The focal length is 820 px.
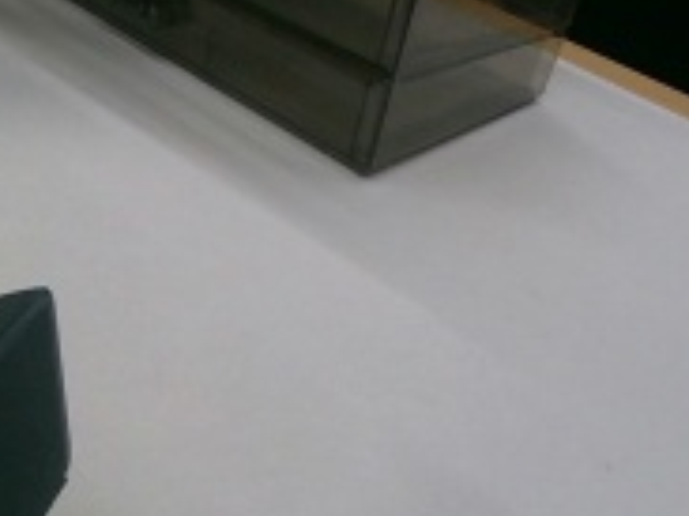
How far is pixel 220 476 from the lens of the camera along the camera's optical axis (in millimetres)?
166

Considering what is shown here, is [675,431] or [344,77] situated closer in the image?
[675,431]

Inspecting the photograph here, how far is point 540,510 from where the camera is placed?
178mm

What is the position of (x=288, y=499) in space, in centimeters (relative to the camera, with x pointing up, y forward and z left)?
(-4.9, 16.5, 1.1)

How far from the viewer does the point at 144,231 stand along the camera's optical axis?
22.9cm

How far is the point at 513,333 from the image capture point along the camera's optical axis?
9.01 inches

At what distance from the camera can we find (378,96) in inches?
10.44

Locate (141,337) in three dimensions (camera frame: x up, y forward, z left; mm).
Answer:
(-19, 194, 48)

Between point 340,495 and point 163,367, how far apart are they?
0.051 metres

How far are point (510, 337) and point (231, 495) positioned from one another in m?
0.097

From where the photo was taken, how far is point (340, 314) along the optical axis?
21.8 cm

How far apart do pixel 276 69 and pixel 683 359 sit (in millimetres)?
164

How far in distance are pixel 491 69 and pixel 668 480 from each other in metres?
0.176

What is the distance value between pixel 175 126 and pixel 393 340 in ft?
0.393

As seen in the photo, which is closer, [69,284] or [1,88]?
[69,284]

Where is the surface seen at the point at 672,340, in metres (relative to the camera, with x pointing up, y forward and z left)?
(-0.025, 0.242, -0.098)

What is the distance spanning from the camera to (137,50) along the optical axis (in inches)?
12.85

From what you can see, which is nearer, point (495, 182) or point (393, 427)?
point (393, 427)

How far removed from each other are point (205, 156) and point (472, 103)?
0.361 feet

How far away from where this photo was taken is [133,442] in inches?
6.64

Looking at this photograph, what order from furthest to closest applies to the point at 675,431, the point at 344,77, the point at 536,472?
1. the point at 344,77
2. the point at 675,431
3. the point at 536,472

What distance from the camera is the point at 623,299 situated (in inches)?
10.08

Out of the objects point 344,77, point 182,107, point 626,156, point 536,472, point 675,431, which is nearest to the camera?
point 536,472
